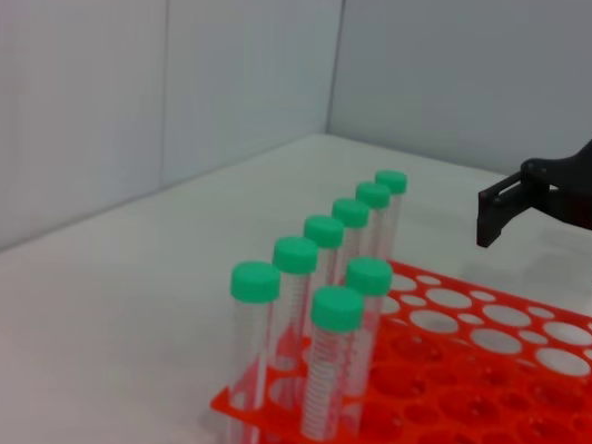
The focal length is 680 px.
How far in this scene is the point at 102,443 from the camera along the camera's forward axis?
0.352 meters

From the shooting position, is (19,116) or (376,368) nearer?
(376,368)

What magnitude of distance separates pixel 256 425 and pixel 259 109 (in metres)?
0.569

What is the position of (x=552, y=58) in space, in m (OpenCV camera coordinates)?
(0.320, -0.205, 0.848)

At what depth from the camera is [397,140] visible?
0.962 meters

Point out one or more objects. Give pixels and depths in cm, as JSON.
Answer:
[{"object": "tubes", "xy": [337, 352], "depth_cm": 27.7}]

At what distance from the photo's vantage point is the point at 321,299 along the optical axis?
0.273 meters

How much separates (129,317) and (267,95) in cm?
43.2

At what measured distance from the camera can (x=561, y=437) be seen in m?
0.314

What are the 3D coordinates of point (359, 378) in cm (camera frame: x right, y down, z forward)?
(3.0, 7.4, 31.7)

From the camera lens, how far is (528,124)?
88.3cm

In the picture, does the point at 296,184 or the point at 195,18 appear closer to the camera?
the point at 195,18

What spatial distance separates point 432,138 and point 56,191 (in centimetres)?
54.3

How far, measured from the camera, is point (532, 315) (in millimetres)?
418

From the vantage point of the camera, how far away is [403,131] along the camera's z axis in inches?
37.59

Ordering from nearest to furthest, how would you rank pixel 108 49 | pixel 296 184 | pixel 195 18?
pixel 108 49 < pixel 195 18 < pixel 296 184

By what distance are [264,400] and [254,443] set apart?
2.2cm

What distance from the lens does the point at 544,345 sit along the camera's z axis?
38.5 cm
